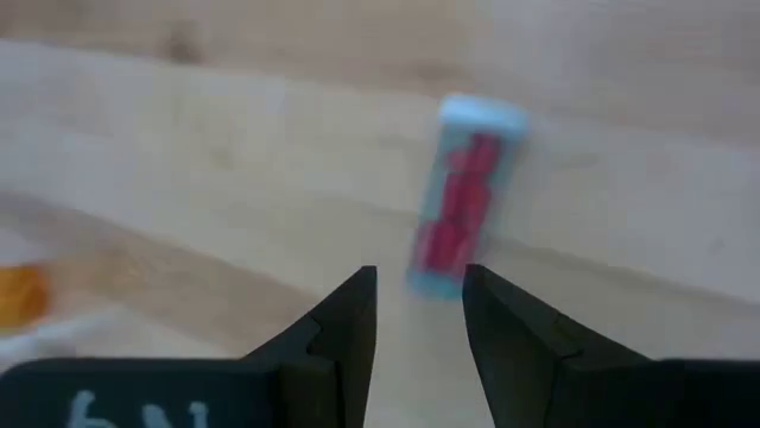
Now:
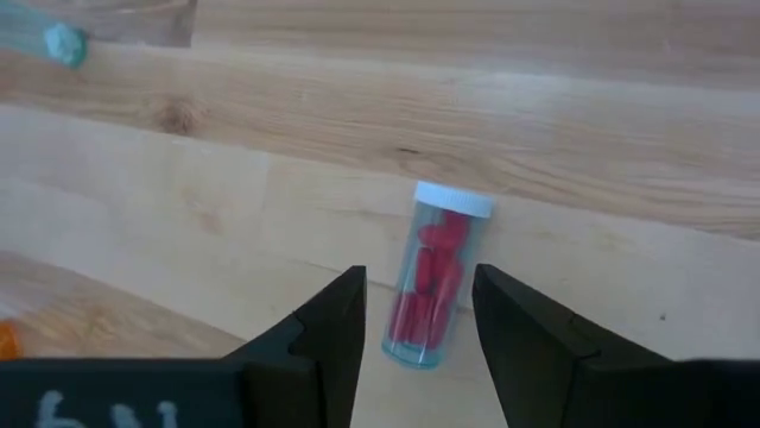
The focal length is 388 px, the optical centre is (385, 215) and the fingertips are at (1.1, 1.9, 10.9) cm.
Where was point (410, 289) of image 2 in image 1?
[435, 219]
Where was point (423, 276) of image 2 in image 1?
[450, 204]
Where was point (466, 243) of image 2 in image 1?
[497, 167]
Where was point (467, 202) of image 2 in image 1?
[497, 125]
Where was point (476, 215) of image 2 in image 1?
[508, 139]
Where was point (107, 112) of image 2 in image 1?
[113, 42]
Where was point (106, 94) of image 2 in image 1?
[110, 23]
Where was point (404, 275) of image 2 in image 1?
[429, 204]
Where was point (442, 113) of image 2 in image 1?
[467, 26]
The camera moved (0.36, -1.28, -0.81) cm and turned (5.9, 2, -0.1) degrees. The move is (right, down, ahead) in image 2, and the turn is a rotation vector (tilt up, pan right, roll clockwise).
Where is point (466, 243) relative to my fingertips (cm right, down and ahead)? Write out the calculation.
Same point in image 1: (497, 167)
Lens distortion: small
Without the rotation = (497, 167) rotated by (-5.9, -2, 0.1) degrees = (482, 208)
Disparity in y = 208 - 243 = -35 px
Pixels from centre = 208 - 215 = -7 px
Depth = (focal length * move down - pixels from centre * move ahead) / disparity = (388 * (-1.28) - (-7) * (-0.81)) / (-35) = (-496.64 - 5.67) / (-35) = -502.31 / (-35) = 14.4 cm
Right of the camera = (x - centre x) * depth / focal length = (466 - 385) * 14.4 / 388 = 3.0 cm
Down from the camera = (y - centre y) * depth / focal length = (243 - 215) * 14.4 / 388 = 1.0 cm
Offset = (right, down, depth) - fingertips = (3.0, 1.0, 14.4) - (1.1, 1.9, 10.9) = (1.9, -0.9, 3.5) cm
Is that point where the fingertips would close? no
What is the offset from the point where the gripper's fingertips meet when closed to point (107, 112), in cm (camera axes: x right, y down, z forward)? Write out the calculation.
Same point in image 1: (113, 42)
Lens distortion: small
Without the rotation = (113, 42) rotated by (-5.9, -2, 0.1) degrees = (104, 84)
Disparity in y = 84 - 112 = -28 px
Pixels from centre = 84 - 215 = -131 px
Depth = (focal length * move down - pixels from centre * move ahead) / disparity = (388 * (-1.28) - (-131) * (-0.81)) / (-28) = (-496.64 - 106.11) / (-28) = -602.75 / (-28) = 21.5 cm
Right of the camera ~ -15.7 cm
Down from the camera ~ -5.8 cm
Offset = (right, down, depth) - fingertips = (-15.7, -5.8, 21.5) - (1.1, 1.9, 10.9) = (-16.8, -7.7, 10.6) cm
Is that point where the fingertips would close? no
